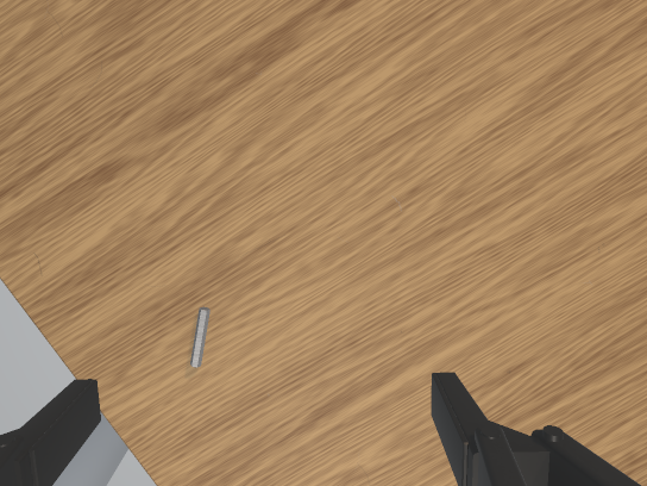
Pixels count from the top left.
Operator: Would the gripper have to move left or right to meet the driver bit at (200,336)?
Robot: left
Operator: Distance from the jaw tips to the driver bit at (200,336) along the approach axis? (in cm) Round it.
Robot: 11 cm
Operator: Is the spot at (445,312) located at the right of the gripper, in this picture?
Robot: yes
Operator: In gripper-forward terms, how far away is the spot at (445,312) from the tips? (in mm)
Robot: 123 mm
